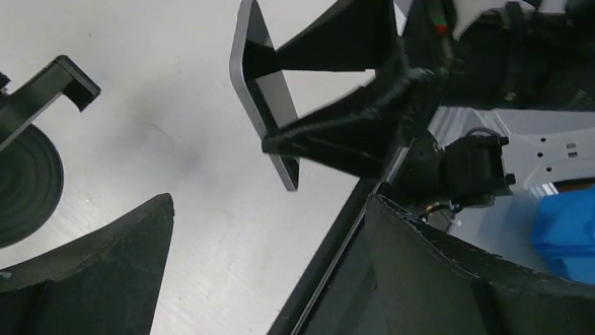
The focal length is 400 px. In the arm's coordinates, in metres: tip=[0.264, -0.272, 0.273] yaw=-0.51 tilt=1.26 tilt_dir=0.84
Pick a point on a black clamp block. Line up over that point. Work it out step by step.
Black clamp block: at (3, 165)
Going straight down, the gripper lands at: (110, 248)
Offset right in the image ≈ -0.091 m
Offset up in the image ≈ 0.059 m
Image right, in the arm's axes = (cos(yaw), sin(yaw)) = (cos(-0.51), sin(-0.51)) = (0.873, -0.488)
Image up, in the arm's axes = (-sin(yaw), cos(yaw)) = (0.488, 0.873)
Move = offset right * image right + offset up * image up = -0.091 * (0.873, -0.488) + 0.059 * (0.488, 0.873) = (-0.051, 0.096) m
Target = tip + move = (0.264, -0.272) + (-0.051, 0.096) = (0.213, -0.176) m
Distance to move = sqrt((-0.051)^2 + 0.096^2) = 0.109 m
Lined up already (within 0.02 m)? 0.109 >= 0.02, so no
